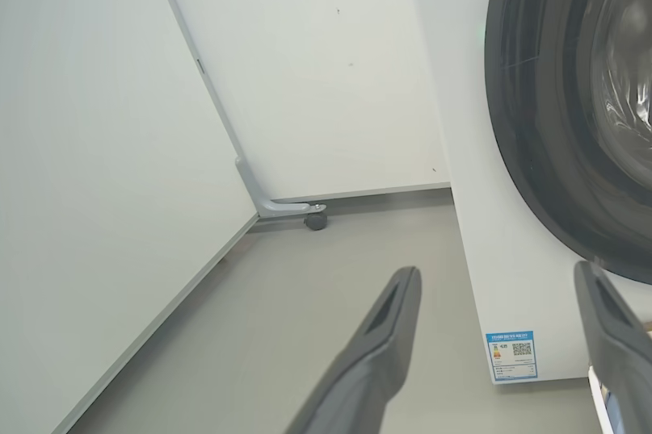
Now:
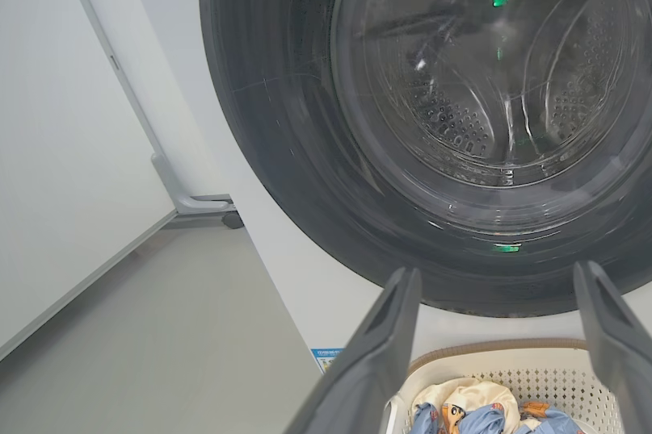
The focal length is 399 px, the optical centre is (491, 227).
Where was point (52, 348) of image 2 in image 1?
[163, 356]
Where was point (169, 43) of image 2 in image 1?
[430, 20]
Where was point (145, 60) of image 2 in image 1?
[234, 62]
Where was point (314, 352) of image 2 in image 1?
[488, 338]
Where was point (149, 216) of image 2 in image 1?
[236, 220]
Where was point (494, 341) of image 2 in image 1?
out of view
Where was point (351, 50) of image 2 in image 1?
[594, 28]
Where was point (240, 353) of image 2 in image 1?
hidden
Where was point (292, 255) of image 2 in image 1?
[493, 238]
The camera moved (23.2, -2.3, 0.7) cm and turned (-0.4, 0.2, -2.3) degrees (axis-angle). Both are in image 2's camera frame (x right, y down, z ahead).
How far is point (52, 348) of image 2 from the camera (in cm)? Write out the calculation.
Match in image 1: (163, 356)
Lens distortion: too large to triangulate
Depth by eye ≈ 76.5 cm
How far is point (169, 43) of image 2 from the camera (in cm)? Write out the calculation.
Match in image 1: (430, 20)
Lens distortion: too large to triangulate
Depth by eye ≈ 33.0 cm
